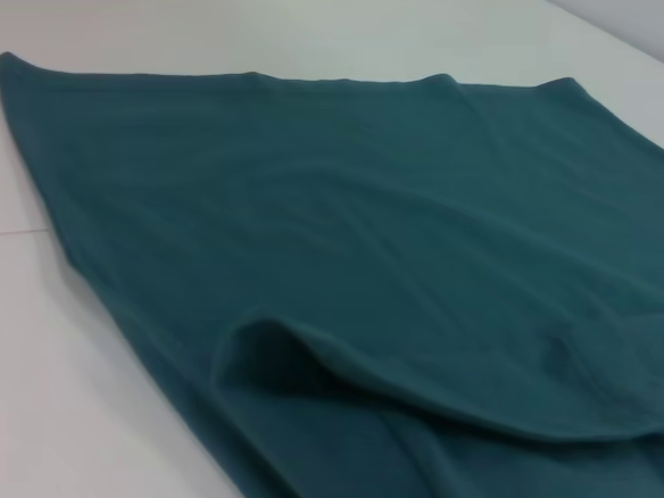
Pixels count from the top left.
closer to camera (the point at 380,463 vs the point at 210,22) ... the point at 380,463
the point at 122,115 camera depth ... 44.3 cm
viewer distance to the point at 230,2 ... 70.3 cm
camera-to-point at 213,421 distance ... 26.2 cm
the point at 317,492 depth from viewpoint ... 24.3 cm
